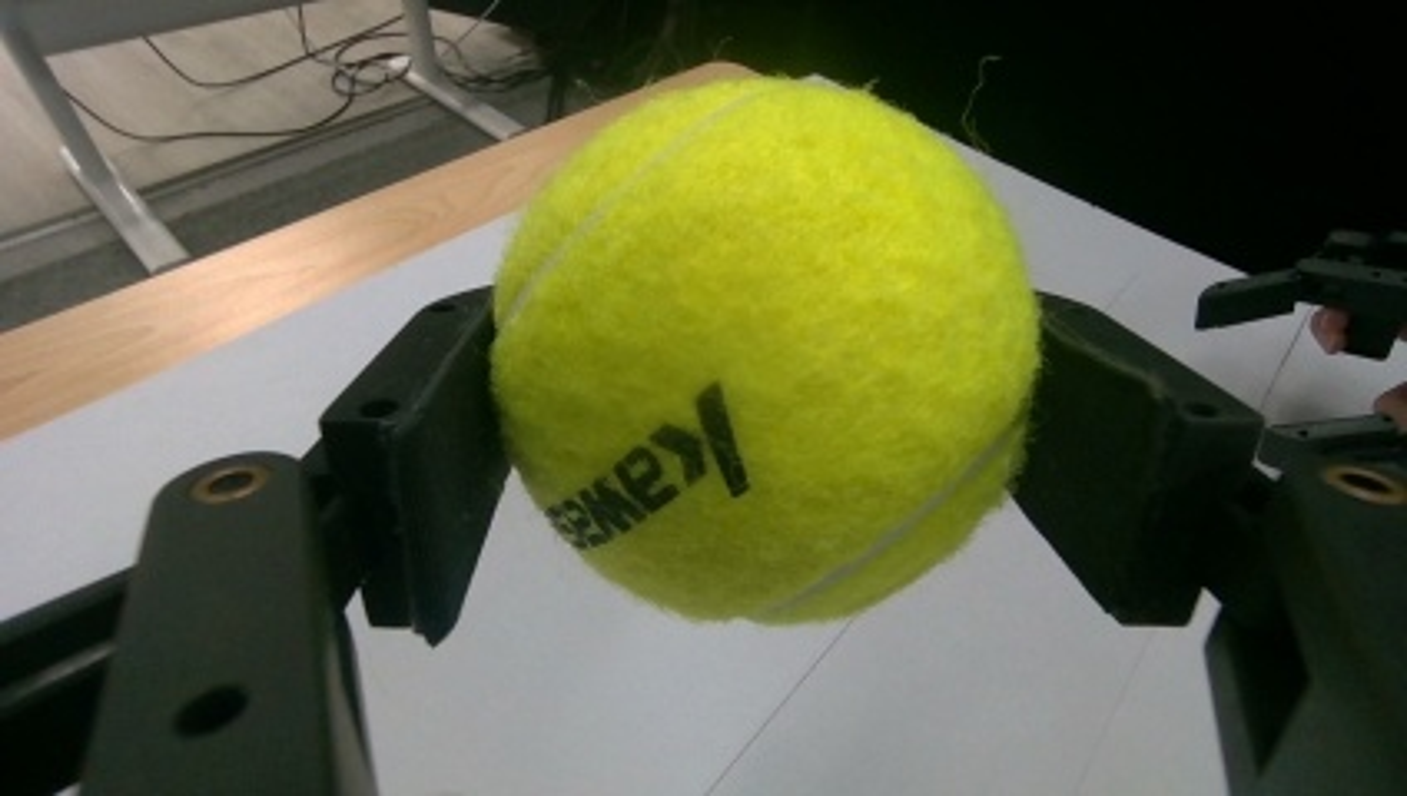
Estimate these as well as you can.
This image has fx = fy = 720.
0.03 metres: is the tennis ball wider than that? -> Yes.
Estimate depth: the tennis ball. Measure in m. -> 0.07
